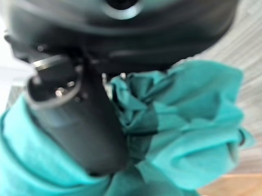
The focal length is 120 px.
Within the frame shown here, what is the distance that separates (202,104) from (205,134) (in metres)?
0.028

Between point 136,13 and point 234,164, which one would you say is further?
point 234,164

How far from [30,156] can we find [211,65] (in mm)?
173

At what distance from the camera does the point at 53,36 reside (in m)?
0.057

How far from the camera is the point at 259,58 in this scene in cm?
55.8

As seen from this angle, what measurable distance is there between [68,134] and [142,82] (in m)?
0.080

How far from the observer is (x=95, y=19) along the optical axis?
50 mm

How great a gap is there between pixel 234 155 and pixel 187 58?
0.108 m

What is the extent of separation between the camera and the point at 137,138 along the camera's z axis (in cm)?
11.8

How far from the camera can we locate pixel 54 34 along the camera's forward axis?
5.5 centimetres

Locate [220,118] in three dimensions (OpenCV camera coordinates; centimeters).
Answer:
(8.4, 1.5, 11.5)

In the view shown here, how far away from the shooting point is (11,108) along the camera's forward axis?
0.088 meters

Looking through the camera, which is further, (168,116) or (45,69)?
(168,116)

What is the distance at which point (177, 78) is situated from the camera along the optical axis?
0.397 ft

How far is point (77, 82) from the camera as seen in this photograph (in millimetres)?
63

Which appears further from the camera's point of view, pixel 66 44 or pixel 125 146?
pixel 125 146

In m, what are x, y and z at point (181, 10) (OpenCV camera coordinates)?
(0.020, -0.036, 0.048)

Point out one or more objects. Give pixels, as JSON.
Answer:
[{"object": "teal folds", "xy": [192, 122]}]
